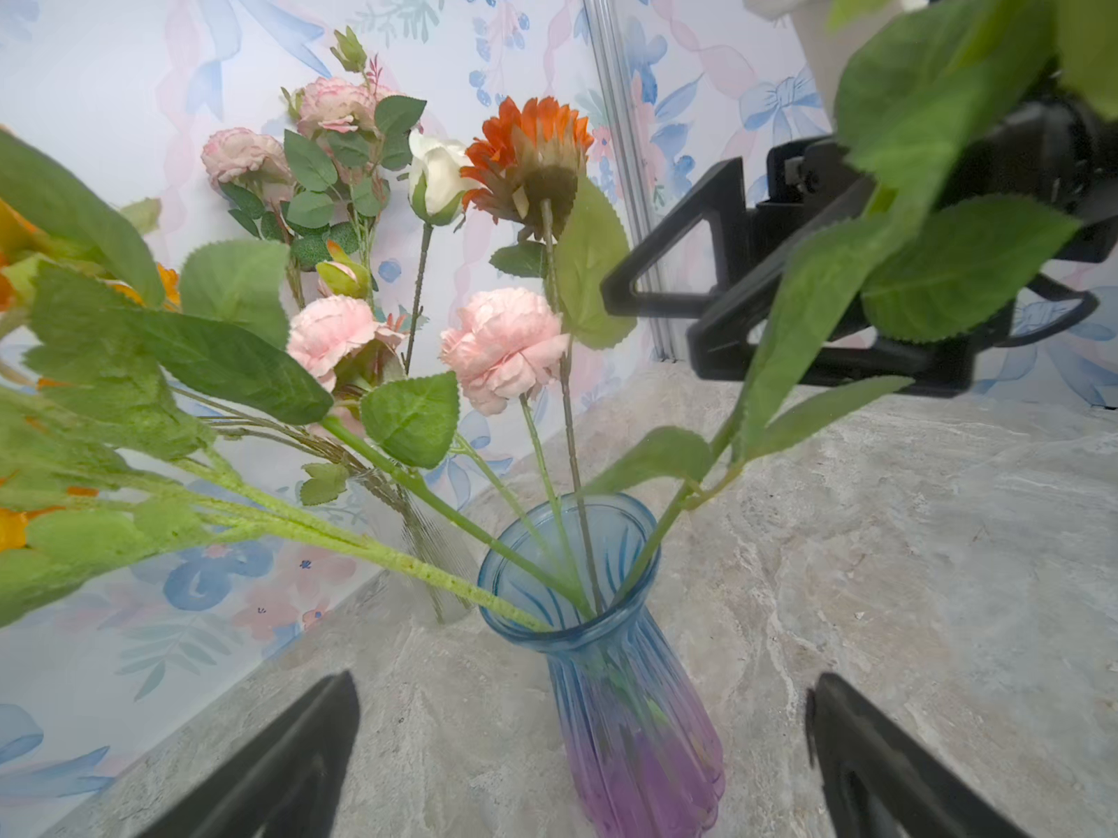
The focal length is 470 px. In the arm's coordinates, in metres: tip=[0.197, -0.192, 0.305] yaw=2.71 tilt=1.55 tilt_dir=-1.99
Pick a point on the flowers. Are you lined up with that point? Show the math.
Flowers: at (501, 348)
Going straight down, the gripper lands: below the picture
Offset right in the picture: about -0.038 m
Offset up in the picture: about 0.190 m
Picture right, in the arm's axes = (cos(yaw), sin(yaw)) = (cos(2.71), sin(2.71)) = (-0.908, 0.418)
Picture up, in the arm's axes = (-sin(yaw), cos(yaw)) = (-0.418, -0.908)
Move = offset right * picture right + offset up * picture up = -0.038 * (-0.908, 0.418) + 0.190 * (-0.418, -0.908) = (-0.045, -0.188) m
New position = tip + move = (0.197, -0.192) + (-0.045, -0.188) = (0.152, -0.380) m
Distance to move = sqrt((-0.045)^2 + (-0.188)^2) = 0.193 m
Lined up (within 0.02 m)? 0.193 >= 0.02, so no
